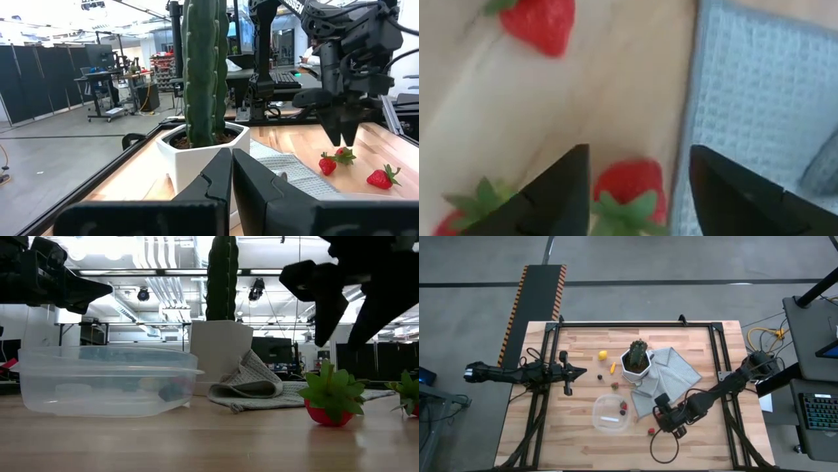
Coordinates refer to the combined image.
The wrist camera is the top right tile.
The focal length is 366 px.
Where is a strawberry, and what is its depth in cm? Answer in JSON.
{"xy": [628, 191], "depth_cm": 16.4}
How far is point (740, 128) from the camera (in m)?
0.185
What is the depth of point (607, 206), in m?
0.164
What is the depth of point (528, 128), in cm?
16.1
